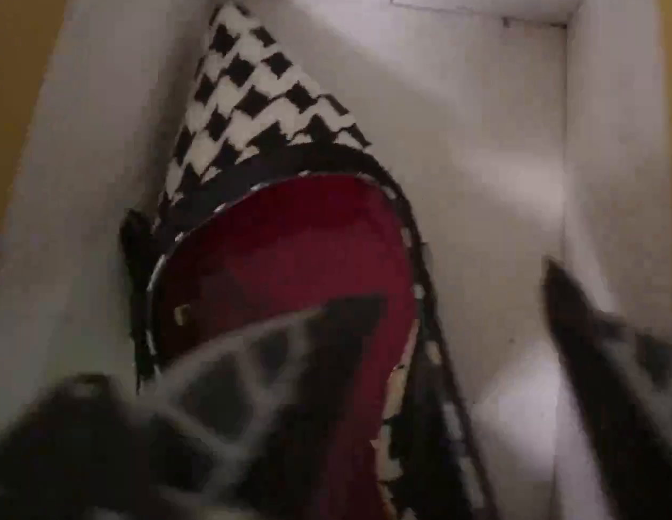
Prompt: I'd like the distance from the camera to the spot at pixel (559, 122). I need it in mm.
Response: 167 millimeters

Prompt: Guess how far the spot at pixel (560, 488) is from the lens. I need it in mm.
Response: 158 millimeters

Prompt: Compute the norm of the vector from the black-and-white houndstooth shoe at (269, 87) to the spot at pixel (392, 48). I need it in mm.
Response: 46 millimeters

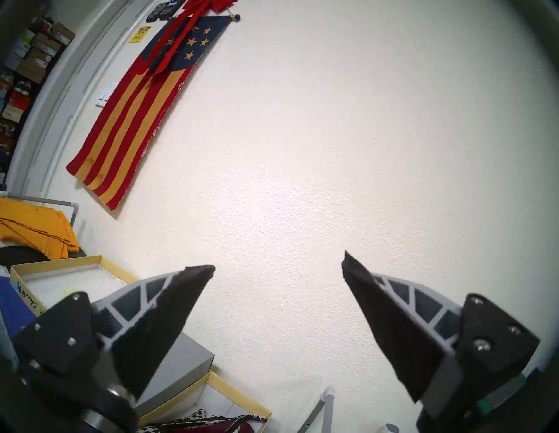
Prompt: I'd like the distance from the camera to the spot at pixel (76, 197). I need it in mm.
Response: 659 millimeters

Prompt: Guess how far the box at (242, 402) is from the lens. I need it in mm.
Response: 350 millimeters

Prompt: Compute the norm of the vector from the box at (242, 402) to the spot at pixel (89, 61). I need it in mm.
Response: 2103 millimeters

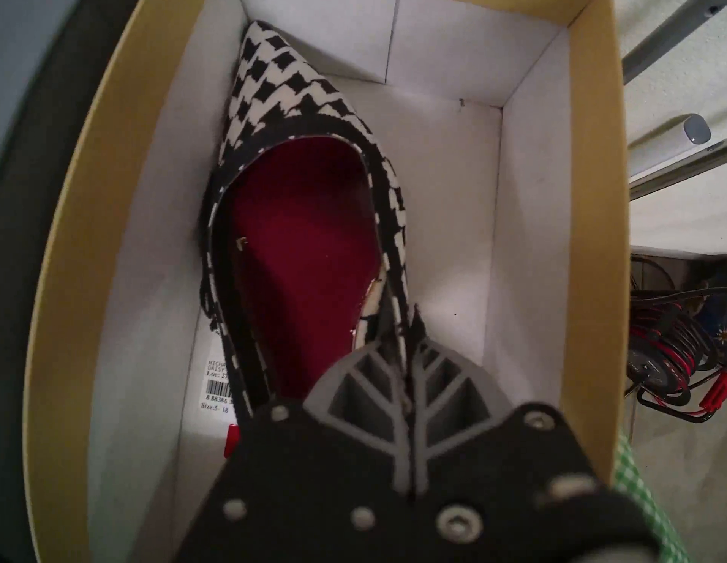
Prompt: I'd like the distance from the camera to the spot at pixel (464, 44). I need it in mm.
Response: 145 millimeters

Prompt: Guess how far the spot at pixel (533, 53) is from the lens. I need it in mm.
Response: 141 millimeters

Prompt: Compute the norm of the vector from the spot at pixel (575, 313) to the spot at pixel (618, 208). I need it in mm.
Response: 35 millimeters

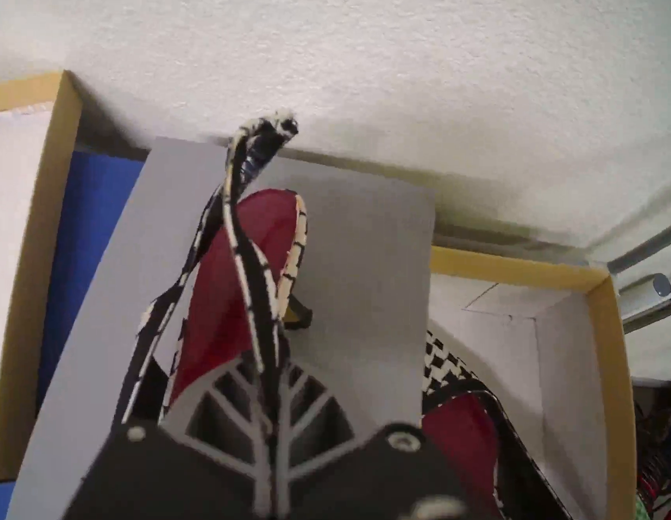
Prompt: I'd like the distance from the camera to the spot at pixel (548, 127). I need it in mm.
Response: 267 millimeters

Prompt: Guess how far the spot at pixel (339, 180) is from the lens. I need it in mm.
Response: 234 millimeters

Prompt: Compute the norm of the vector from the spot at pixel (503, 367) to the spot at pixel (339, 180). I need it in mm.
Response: 217 millimeters

